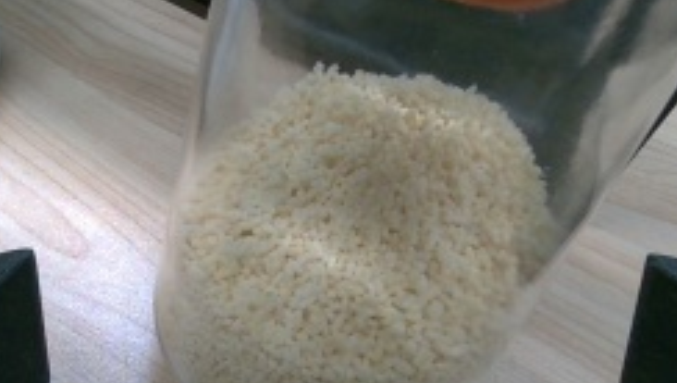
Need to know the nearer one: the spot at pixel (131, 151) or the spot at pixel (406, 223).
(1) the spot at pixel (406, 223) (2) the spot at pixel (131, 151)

1

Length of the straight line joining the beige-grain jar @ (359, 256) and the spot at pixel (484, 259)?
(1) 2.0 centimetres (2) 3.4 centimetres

1

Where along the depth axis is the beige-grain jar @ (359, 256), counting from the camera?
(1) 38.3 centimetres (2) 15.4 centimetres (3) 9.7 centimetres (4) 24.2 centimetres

3

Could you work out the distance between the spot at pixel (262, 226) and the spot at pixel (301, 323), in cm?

1.7 centimetres

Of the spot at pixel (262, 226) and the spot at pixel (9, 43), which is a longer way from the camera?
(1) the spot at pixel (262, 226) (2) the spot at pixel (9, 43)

2

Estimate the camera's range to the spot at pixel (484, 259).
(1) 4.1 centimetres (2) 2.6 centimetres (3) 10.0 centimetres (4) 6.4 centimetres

3

